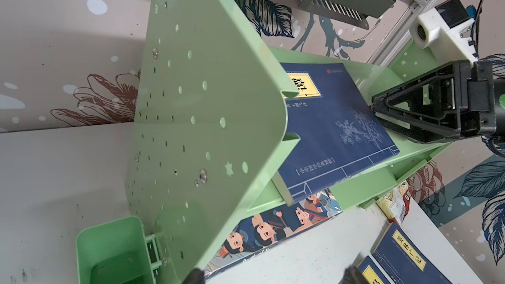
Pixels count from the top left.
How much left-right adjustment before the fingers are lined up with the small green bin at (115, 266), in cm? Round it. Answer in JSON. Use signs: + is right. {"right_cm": -21}
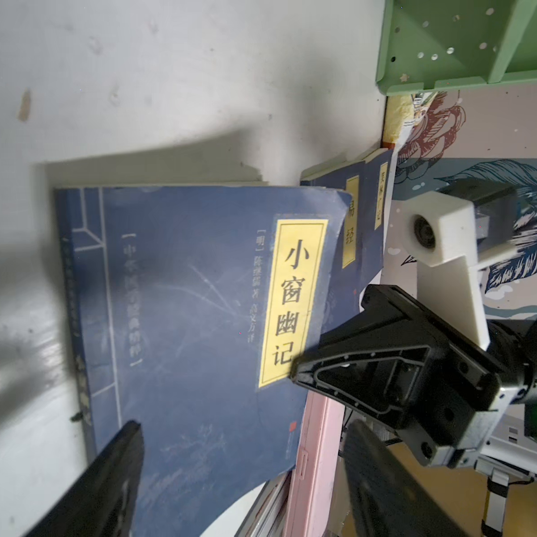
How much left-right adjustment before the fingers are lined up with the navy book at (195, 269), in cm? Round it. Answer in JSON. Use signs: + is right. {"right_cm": -2}
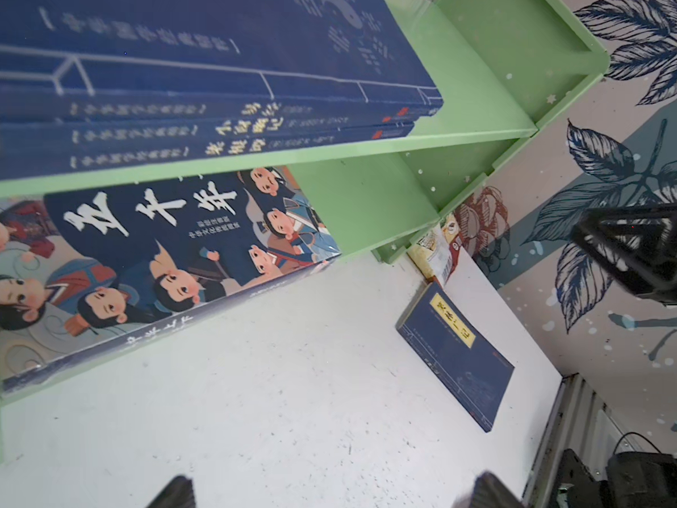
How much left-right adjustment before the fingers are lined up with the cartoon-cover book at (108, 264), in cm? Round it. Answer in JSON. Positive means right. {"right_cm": -12}
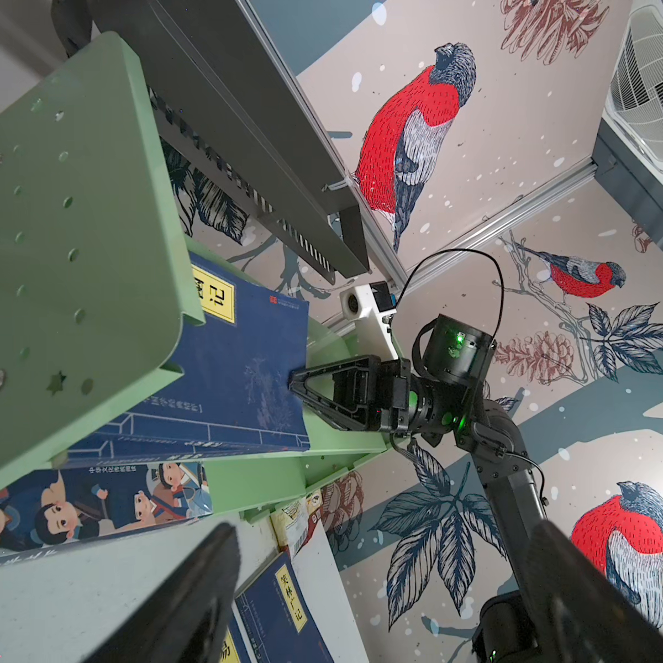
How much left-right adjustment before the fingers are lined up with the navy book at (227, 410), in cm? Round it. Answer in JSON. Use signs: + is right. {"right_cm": -10}
